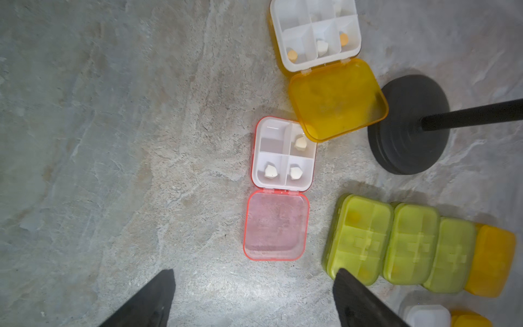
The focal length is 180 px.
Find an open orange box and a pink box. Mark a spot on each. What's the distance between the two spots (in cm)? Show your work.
Open orange box: pixel (315, 31), depth ≈ 17.8 cm
Pink box: pixel (284, 152), depth ≈ 19.1 cm
Difference in the image plane ≈ 11.3 cm
Depth difference = 19.1 - 17.8 = 1.3 cm
Distance = √(difference in the image plane² + depth difference²) = √(11.3² + 1.3²) = 11.4 cm
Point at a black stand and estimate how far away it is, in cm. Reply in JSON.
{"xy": [410, 124], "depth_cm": 21.4}
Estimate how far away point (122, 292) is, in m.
0.172
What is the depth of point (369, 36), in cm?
21.5
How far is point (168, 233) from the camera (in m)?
0.177
